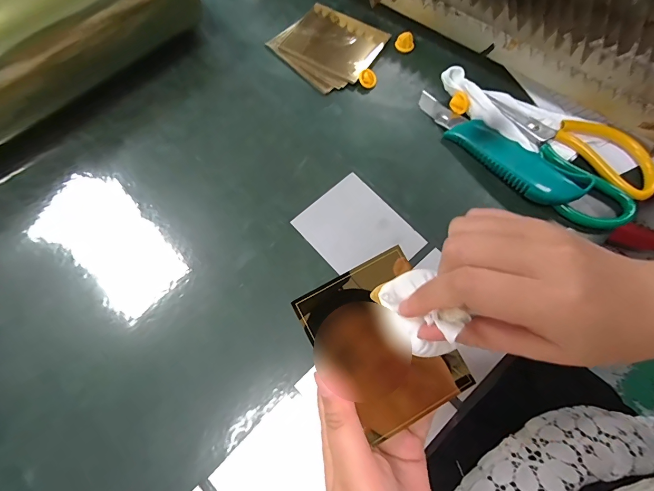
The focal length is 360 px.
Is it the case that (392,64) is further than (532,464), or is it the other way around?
(392,64)

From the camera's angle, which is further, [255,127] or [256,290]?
[255,127]

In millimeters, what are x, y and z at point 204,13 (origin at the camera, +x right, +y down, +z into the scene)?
(-142, -268, 415)

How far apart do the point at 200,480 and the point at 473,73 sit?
1.523 feet

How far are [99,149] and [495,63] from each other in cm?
41.5

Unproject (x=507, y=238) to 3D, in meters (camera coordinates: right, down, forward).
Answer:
(0.092, -0.004, 0.183)

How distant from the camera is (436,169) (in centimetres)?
34.8

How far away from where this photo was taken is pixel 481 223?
194 millimetres

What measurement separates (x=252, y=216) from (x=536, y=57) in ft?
1.009

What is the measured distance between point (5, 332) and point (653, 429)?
2.029 ft

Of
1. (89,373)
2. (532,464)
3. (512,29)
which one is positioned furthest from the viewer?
(512,29)

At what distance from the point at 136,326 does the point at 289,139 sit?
22.0 centimetres

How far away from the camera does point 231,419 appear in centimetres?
27.9

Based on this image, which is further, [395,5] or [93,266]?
[395,5]

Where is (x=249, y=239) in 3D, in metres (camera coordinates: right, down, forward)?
(-0.070, -0.005, 0.328)

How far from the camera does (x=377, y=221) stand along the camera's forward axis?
1.099 feet

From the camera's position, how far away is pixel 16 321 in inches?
11.95

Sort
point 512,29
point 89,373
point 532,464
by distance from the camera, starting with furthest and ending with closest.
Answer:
point 512,29 → point 532,464 → point 89,373

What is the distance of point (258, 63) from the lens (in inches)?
15.64

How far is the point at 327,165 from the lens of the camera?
1.156ft

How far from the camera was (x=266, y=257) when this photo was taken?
0.324m

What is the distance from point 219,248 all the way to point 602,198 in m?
0.356

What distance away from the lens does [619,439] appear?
326mm
